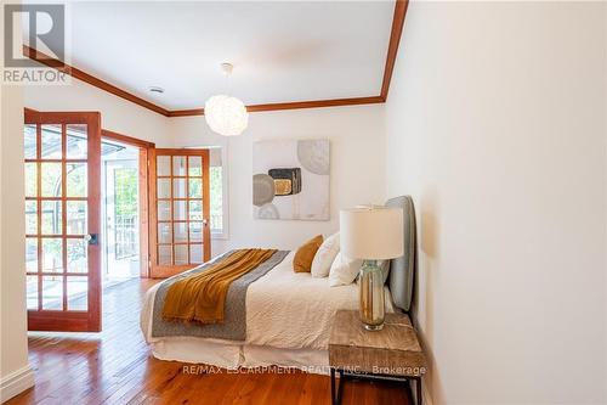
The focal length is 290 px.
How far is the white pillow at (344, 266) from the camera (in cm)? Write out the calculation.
Edge pixels: (345, 253), (330, 285)
Physical span ≈ 27.0 cm
Span in pixels = sqrt((345 - 330)^2 + (285 - 253)^2) = 35 px
Depth = focal length * physical span / span in pixels = 290 * 27.0 / 35 = 223.7 cm
